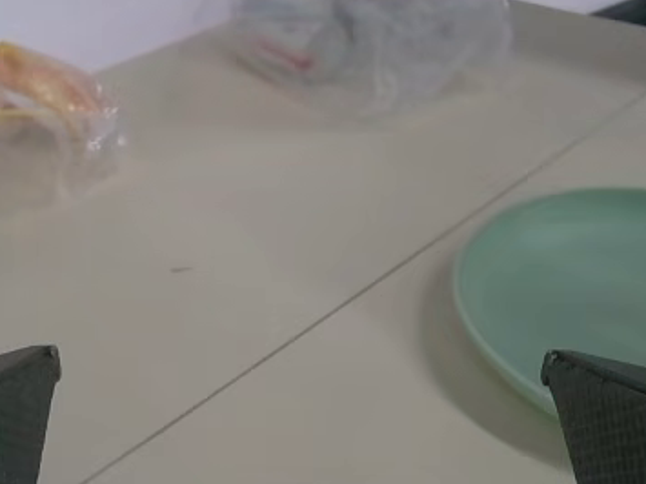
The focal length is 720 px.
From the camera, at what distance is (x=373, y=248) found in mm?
428

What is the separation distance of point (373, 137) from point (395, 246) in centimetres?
15.1

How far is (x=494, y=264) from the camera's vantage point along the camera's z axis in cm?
39.4

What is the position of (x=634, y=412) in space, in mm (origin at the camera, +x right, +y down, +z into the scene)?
(34, 19, 82)

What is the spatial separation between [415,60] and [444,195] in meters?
0.17

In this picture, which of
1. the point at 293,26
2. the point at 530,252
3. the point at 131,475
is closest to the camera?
the point at 131,475

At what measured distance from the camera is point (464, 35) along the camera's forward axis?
58.8 cm

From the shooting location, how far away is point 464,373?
0.34m

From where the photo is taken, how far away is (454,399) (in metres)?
0.32

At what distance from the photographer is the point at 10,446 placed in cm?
7.8

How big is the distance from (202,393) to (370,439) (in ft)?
0.26

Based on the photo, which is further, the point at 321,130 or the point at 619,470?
the point at 321,130

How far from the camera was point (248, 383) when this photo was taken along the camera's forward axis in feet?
1.09

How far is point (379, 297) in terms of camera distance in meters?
0.39

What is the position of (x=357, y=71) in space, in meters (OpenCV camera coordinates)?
(0.026, -0.136, 0.607)

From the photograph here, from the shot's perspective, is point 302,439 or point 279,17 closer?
point 302,439

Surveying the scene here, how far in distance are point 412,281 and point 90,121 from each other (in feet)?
0.87

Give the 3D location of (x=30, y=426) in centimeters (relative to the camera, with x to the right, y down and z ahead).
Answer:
(-3.7, 2.3, 8.6)

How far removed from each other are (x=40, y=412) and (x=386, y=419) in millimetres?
238

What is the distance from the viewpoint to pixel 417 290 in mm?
393

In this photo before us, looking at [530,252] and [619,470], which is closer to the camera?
[619,470]

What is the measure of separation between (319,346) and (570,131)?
11.78 inches

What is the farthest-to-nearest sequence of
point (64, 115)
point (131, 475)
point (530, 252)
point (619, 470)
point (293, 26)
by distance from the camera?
point (293, 26) > point (64, 115) > point (530, 252) > point (131, 475) > point (619, 470)
